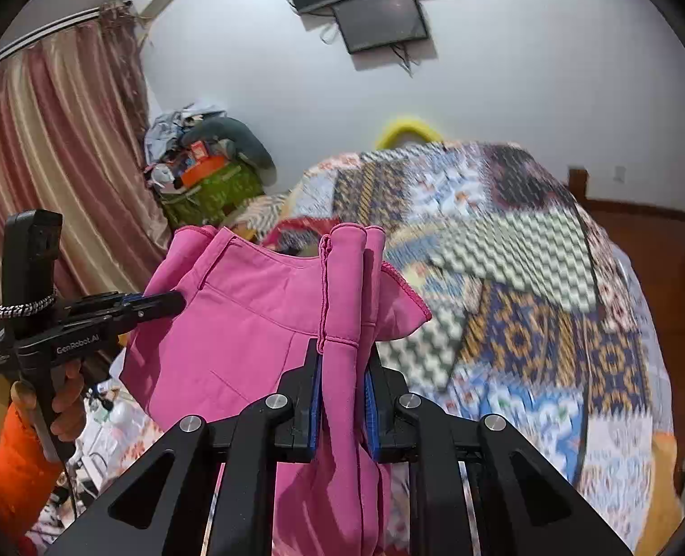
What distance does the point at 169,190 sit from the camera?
1424 millimetres

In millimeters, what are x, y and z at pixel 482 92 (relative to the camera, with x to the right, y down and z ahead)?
(670, -890, 987)

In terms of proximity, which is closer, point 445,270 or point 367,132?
point 445,270

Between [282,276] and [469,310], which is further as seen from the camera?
[469,310]

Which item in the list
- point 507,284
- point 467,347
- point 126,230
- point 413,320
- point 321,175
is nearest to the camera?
point 413,320

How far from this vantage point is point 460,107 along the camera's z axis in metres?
1.087

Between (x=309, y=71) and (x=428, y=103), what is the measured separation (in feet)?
2.095

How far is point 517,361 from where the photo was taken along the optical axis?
10.38 inches

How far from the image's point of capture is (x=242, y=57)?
3.826 ft

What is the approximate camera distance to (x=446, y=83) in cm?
102.3

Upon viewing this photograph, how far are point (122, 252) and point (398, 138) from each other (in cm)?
171.6

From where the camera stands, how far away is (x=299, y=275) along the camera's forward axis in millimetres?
165

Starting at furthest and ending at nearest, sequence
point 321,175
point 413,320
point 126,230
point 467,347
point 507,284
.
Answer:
point 126,230, point 321,175, point 507,284, point 467,347, point 413,320

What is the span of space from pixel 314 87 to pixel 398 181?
101.9 cm

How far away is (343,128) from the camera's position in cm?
136.6

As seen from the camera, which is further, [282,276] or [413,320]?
[282,276]

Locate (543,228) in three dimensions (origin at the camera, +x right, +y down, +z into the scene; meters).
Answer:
(0.342, -0.085, 0.378)

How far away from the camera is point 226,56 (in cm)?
117.4

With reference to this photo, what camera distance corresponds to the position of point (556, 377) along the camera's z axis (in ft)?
0.774

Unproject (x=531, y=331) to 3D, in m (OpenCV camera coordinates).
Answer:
(0.230, 0.064, 0.277)

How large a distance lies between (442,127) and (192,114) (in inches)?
57.69

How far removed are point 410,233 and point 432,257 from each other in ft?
0.523

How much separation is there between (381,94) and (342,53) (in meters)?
0.302
